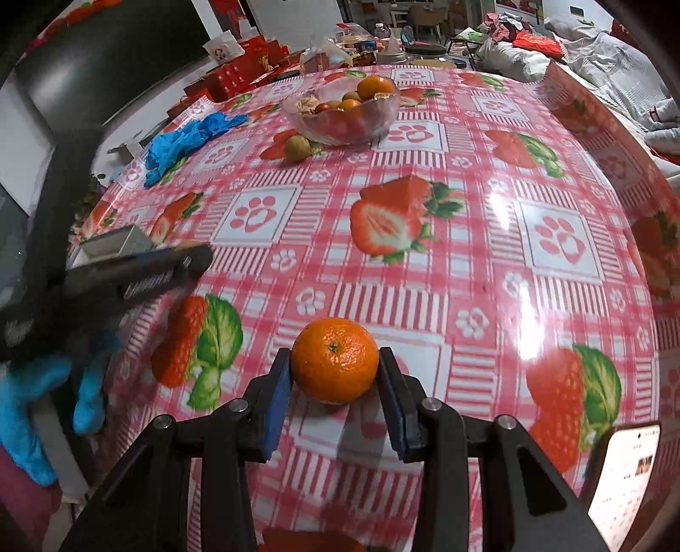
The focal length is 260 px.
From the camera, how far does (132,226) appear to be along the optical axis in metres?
0.215

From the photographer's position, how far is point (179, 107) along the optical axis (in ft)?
4.120

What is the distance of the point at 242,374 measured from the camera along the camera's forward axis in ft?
0.479

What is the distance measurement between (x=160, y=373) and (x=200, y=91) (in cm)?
188.1

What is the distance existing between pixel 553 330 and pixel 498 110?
299 millimetres

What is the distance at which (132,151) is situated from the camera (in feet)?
4.029

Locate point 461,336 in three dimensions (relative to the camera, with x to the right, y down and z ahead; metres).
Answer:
(0.069, 0.025, 0.127)

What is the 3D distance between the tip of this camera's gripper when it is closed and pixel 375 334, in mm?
27

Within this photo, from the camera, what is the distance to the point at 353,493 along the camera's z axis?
100 mm

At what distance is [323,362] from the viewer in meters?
0.098

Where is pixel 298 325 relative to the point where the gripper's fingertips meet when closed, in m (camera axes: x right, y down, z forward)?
(-0.022, -0.016, 0.024)

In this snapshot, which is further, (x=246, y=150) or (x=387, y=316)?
(x=246, y=150)

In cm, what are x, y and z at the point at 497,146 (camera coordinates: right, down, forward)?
(16.5, -14.4, 19.4)

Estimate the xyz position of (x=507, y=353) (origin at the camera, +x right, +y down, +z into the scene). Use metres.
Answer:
(0.094, 0.034, 0.115)

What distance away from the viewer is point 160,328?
0.592 feet

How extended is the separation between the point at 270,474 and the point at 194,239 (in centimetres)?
21.0

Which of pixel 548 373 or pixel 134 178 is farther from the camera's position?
pixel 134 178

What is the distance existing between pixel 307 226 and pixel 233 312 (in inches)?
3.25

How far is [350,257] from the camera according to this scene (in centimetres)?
16.8

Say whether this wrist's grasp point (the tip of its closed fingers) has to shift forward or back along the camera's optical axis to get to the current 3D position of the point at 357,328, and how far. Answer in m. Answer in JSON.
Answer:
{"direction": "back", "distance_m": 0.020}

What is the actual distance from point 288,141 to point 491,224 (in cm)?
19.9

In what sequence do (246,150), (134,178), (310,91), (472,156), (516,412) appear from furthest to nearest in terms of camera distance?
(134,178), (246,150), (310,91), (472,156), (516,412)

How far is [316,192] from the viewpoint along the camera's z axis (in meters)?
0.208

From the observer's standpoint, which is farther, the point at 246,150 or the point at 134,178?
the point at 134,178

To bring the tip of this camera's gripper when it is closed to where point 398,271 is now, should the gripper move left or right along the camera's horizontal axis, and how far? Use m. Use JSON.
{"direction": "right", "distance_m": 0.038}

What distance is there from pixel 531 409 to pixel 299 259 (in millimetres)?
172

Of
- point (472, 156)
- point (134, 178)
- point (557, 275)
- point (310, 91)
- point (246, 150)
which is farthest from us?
point (134, 178)
